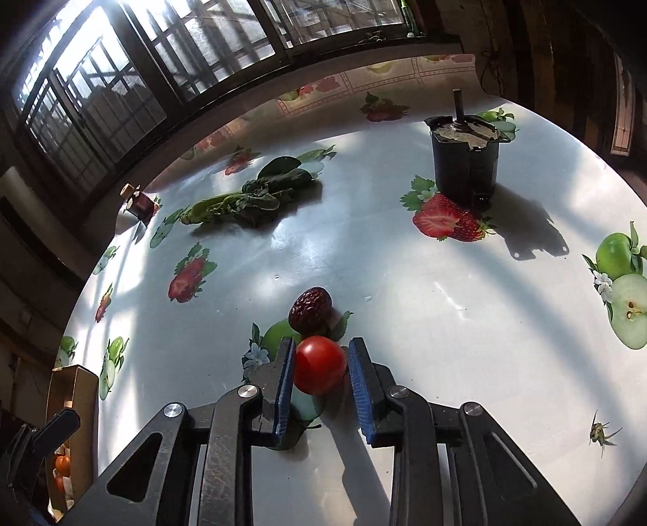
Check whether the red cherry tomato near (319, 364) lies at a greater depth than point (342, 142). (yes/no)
No.
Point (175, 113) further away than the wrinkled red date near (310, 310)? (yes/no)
Yes.
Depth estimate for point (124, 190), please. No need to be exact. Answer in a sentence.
I'd estimate 16 in.
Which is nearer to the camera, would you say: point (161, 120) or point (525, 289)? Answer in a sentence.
Point (525, 289) is closest.
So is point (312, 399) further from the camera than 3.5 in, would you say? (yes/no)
Yes.
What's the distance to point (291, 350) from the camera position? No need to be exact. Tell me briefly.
4 in, roughly.
